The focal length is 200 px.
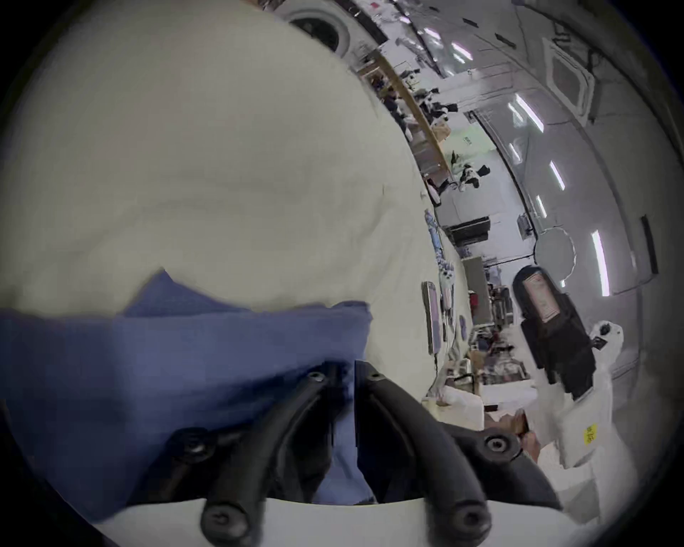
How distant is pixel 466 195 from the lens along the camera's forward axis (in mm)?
4078

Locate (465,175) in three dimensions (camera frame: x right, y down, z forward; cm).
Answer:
(224.8, -181.2, 298.2)

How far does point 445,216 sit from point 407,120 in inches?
92.60

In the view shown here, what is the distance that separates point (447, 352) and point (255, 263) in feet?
1.85

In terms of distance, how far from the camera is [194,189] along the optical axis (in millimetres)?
93

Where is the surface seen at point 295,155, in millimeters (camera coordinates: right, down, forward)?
(-46, -116, 173)

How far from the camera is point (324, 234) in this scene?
7.15 inches

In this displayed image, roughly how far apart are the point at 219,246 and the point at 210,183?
0.141ft

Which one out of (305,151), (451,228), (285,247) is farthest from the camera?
(451,228)

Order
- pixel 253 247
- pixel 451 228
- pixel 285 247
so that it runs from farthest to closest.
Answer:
pixel 451 228 → pixel 285 247 → pixel 253 247

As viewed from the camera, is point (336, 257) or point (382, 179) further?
point (382, 179)

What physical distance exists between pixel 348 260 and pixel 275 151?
12.6 cm

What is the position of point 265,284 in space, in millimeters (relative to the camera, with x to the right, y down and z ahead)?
(-49, 6, 124)

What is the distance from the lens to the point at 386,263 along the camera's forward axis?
278 millimetres

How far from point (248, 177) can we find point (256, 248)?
0.182 ft

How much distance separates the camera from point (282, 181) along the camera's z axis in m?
0.15

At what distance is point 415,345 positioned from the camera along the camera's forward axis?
1.039 feet

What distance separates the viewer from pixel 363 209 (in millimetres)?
258

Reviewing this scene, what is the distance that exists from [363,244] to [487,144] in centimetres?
532.4

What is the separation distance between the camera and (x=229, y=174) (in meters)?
0.12

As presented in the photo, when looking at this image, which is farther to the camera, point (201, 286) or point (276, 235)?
point (276, 235)

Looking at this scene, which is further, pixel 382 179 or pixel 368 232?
pixel 382 179

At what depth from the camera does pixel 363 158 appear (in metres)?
0.31
